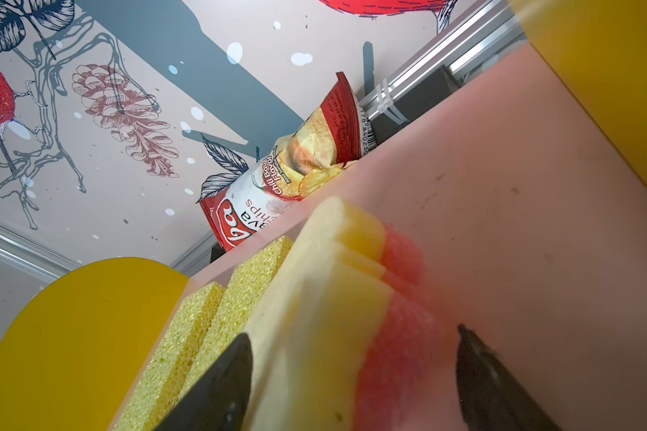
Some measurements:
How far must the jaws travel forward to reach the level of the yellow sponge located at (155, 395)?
That'd be 3.2 inches.
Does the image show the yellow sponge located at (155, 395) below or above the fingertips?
In the image, the yellow sponge located at (155, 395) is below the fingertips.
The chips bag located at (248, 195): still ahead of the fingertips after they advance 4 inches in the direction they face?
Yes.
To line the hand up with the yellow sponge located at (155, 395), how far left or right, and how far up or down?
Needs 6.2 inches left and 6.7 inches down to point at the yellow sponge located at (155, 395).
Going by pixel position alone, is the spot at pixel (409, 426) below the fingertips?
Yes.
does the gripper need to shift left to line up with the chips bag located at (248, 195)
Yes.
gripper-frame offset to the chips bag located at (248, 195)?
The fingertips will meet the chips bag located at (248, 195) after a gripper-frame move of 4.3 inches left, 3.0 inches down and 8.4 inches forward.
